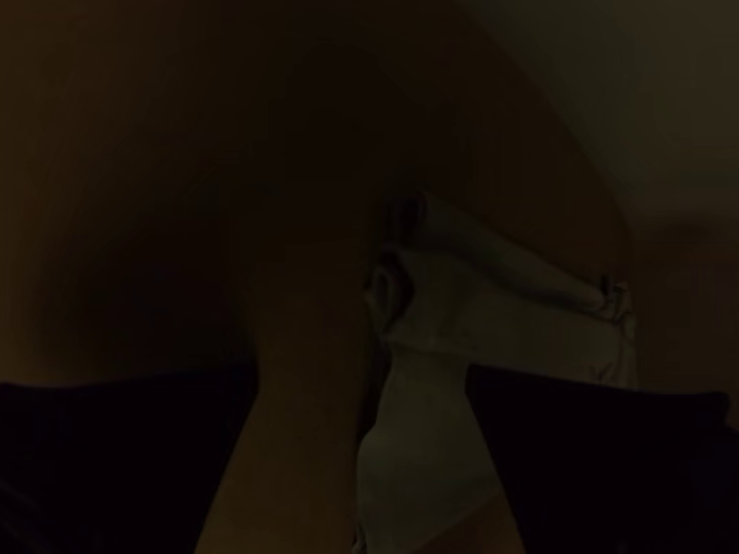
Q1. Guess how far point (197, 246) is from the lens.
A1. around 4.3in

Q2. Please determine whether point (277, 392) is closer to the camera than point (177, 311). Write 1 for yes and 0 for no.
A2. 0

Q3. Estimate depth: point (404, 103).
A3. around 7.0in

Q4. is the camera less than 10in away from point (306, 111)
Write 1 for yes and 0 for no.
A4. 1

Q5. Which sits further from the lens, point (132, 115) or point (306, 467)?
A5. point (306, 467)

